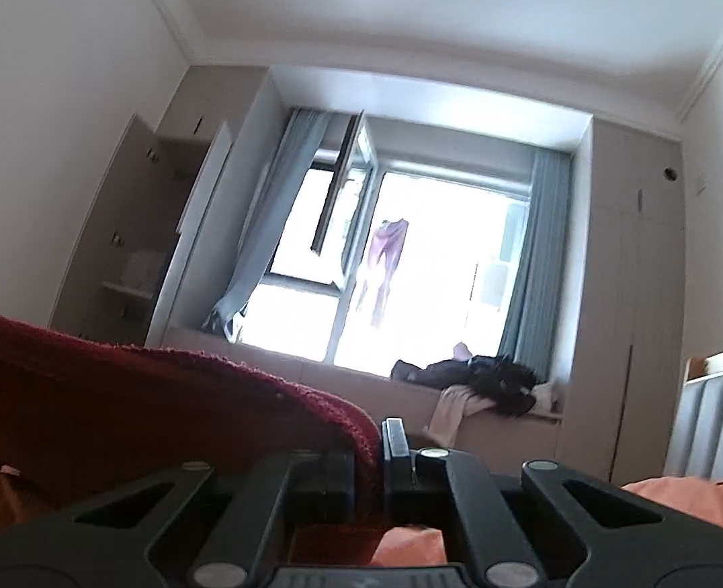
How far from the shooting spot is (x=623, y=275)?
216.6 centimetres

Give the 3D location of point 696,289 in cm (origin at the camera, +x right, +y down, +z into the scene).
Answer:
(158.6, -3.8, 198.1)

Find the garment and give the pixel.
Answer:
(106,390)

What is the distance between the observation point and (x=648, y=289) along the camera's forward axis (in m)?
2.135

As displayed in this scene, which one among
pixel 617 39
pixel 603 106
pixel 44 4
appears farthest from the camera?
pixel 603 106

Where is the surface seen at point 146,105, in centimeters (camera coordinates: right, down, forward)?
(-124.3, -110.0, 256.1)

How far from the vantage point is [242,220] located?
9.567ft

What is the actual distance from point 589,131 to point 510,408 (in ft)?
5.208

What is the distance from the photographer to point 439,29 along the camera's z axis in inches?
96.09

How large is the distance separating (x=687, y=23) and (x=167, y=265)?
280.8 cm

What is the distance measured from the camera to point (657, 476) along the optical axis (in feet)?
6.095

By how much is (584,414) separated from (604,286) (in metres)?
0.616

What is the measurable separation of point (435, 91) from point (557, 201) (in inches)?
38.05

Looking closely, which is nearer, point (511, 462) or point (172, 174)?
point (511, 462)

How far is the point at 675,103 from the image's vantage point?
2.342 metres

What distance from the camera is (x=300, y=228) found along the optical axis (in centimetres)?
314.3

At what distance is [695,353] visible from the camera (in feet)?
6.145

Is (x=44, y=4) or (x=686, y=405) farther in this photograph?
(x=44, y=4)
